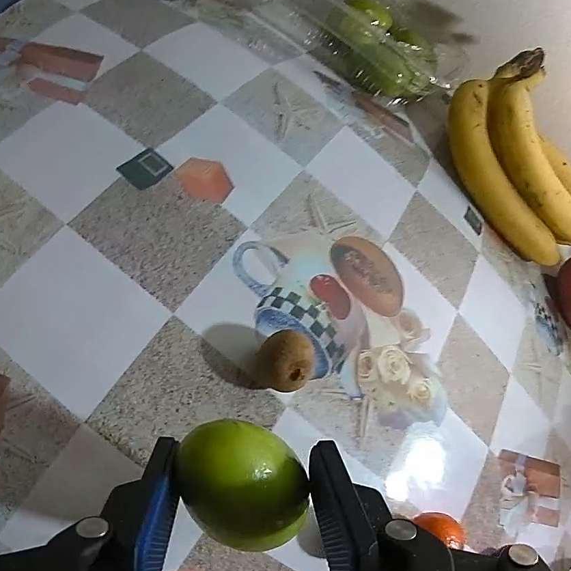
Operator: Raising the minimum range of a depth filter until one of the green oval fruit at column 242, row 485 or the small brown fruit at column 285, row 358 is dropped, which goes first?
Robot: the green oval fruit
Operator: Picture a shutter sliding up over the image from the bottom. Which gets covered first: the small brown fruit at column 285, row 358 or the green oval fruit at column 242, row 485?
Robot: the green oval fruit
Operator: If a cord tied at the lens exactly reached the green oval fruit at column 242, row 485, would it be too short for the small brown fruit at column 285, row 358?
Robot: yes
